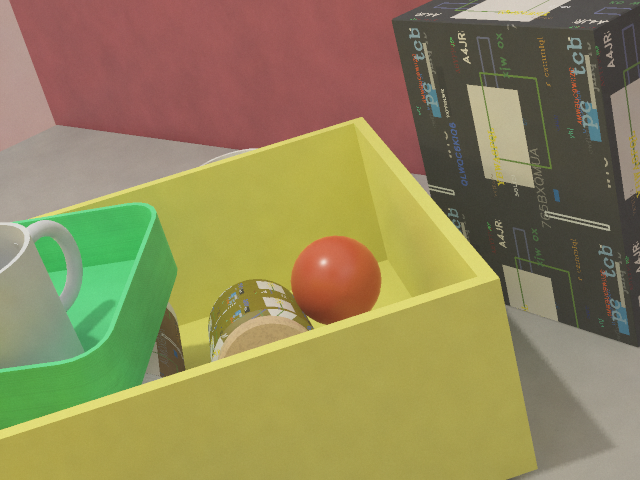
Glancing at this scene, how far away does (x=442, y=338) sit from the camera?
1.742ft

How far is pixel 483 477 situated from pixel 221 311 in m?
0.197

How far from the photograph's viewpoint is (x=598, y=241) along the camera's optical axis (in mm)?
637

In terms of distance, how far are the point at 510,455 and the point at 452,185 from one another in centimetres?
21.9

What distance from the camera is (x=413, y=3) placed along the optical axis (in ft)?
2.948

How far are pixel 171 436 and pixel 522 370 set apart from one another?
245mm

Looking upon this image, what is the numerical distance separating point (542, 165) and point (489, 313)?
5.91 inches

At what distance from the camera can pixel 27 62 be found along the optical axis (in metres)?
3.019

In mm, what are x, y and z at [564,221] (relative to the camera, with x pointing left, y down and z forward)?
(-151, -11, 653)

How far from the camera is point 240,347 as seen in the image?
589 millimetres

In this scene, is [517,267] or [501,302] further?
[517,267]

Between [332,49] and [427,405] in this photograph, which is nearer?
[427,405]

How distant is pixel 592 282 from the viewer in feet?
2.158

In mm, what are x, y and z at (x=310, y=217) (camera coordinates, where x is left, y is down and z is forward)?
(7, -17, 810)

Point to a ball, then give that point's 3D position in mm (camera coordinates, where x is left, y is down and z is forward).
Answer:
[335,279], at (-9, 24, 633)

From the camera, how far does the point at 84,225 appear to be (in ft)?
2.345

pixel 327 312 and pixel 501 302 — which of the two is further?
pixel 327 312

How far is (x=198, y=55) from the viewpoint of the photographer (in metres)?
1.158
